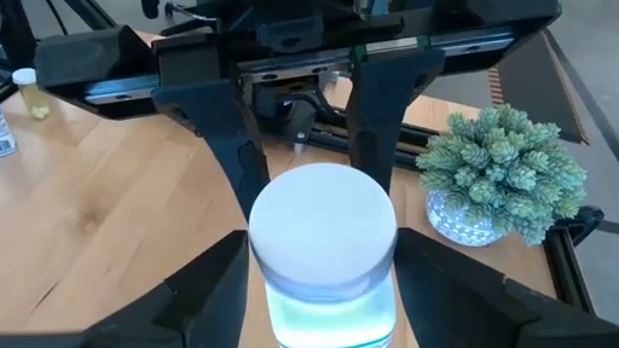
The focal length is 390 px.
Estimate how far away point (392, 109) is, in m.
0.151
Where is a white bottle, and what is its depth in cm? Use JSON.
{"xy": [323, 224], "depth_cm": 10.1}
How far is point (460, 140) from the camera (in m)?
0.382
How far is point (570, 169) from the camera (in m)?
0.349
